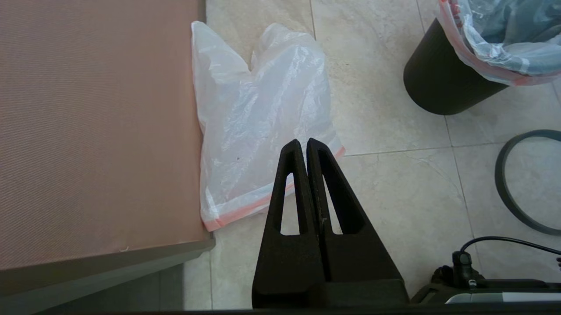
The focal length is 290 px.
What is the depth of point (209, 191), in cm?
56.0
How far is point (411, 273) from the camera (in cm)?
64.7
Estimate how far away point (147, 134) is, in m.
0.379
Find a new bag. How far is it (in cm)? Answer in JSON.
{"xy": [258, 122], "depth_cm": 58.3}
